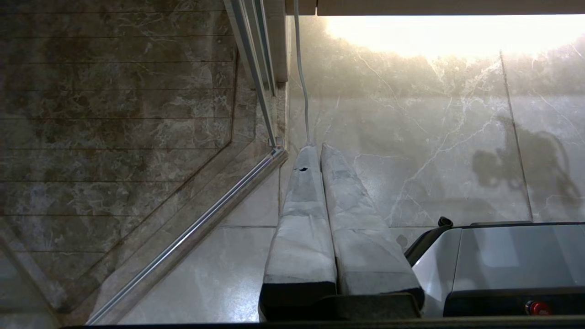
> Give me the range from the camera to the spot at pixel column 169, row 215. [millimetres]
593 millimetres.
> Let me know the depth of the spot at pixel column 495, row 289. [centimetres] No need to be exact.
37 centimetres.
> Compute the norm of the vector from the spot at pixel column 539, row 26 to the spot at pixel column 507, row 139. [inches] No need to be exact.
11 inches.
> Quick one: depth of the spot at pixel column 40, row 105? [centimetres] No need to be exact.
65 centimetres.
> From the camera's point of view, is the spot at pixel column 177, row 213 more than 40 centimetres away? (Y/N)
Y.
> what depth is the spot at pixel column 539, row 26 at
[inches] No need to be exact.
27 inches.
